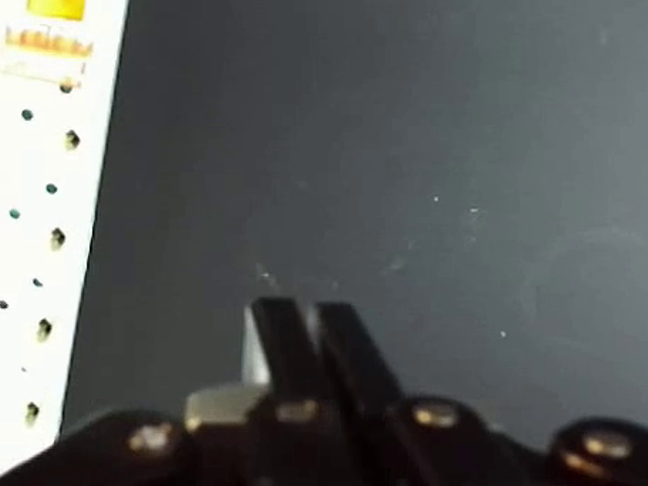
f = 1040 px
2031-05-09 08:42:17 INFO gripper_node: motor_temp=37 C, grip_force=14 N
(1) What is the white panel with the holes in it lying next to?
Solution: a dark grey surface
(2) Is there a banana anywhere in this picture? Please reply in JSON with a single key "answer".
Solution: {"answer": "no"}
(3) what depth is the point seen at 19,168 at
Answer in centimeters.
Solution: 39.5 centimeters.
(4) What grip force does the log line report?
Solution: 14 N
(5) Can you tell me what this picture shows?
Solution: A black gripper is seen over a scuffed dark grey surface, with part of a white panel dotted with small dark holes along the left edge.
